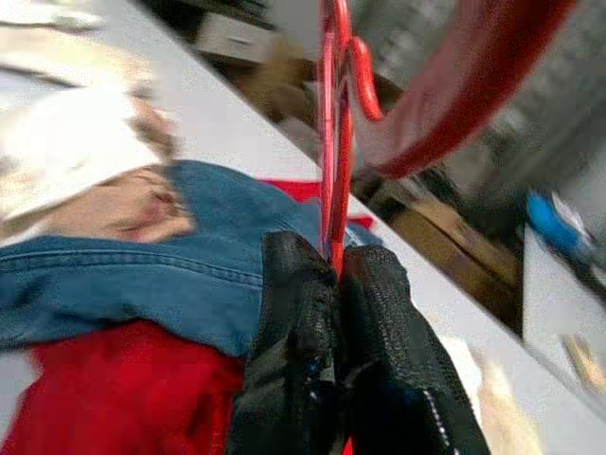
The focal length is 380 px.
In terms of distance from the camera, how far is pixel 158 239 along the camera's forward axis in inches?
11.91

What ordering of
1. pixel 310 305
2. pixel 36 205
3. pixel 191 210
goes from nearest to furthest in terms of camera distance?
pixel 310 305
pixel 36 205
pixel 191 210

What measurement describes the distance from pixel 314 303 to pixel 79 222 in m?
0.264

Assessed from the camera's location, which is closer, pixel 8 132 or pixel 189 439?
pixel 189 439

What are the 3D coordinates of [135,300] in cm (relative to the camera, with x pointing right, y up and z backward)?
(-9.9, -4.5, -22.5)

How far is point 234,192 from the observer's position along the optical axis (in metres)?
0.443

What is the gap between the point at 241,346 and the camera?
0.240 m

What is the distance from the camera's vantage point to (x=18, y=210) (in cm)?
24.7

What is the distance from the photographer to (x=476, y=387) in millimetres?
393

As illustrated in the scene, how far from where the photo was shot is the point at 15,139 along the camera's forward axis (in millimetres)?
285

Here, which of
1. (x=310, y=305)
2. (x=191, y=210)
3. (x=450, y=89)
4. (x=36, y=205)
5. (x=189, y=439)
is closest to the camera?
(x=450, y=89)

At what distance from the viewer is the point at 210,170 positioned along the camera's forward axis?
17.44 inches

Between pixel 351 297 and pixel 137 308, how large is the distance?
0.189 meters

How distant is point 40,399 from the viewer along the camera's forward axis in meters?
0.204

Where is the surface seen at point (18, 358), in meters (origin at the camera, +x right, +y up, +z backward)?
(-0.184, -0.086, -0.244)

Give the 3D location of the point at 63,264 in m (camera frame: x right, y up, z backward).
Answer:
(-0.145, -0.024, -0.229)

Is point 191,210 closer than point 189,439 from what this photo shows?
No

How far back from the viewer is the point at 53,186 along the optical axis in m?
0.276

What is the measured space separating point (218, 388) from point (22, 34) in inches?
21.98

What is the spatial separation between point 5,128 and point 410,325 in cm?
34.9

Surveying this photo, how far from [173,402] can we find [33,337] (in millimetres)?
108

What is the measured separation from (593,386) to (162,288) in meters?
0.687

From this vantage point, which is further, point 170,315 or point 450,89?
point 170,315
